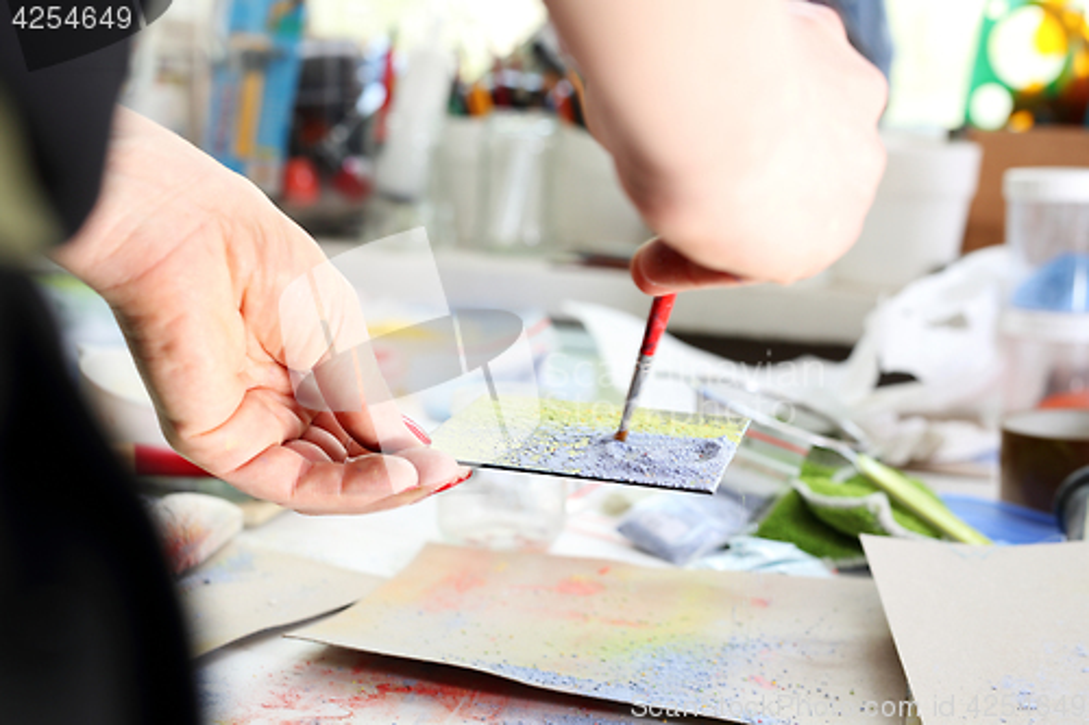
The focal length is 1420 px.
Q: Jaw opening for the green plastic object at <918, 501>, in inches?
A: 0.5 in
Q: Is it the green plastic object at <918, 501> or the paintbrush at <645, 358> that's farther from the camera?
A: the green plastic object
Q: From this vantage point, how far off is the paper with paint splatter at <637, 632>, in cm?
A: 68.2 cm
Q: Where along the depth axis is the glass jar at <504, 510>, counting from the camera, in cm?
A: 78.1 cm
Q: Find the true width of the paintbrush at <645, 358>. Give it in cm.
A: 0.6 cm
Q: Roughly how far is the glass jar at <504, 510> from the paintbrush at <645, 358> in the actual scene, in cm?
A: 17.4 cm
